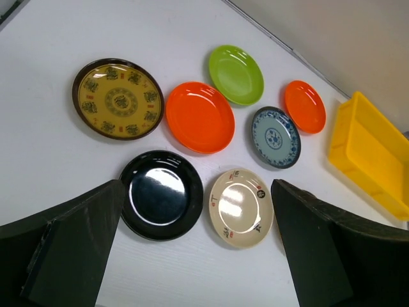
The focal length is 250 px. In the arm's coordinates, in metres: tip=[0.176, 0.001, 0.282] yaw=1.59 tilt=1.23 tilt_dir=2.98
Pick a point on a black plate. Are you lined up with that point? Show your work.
Black plate: pixel (161, 194)
Spot straight below the gripper: (120, 215)
Offset right in the picture ≈ 0.063 m
Offset up in the picture ≈ 0.037 m
Picture right, in the arm's axes = (cos(yaw), sin(yaw)) = (cos(1.59), sin(1.59)) = (-0.019, 1.000)
Picture up, in the arm's axes = (-sin(yaw), cos(yaw)) = (-1.000, -0.019)
Move = offset right × picture right + offset up × picture up = 0.063 × (-0.019, 1.000) + 0.037 × (-1.000, -0.019) = (-0.038, 0.062) m
New position = tip + move = (0.176, 0.001) + (-0.038, 0.062) = (0.138, 0.063) m
Distance to move = √((-0.038)² + 0.062²) = 0.073 m
Lined up (within 0.02 m)? 0.073 ≥ 0.02, so no
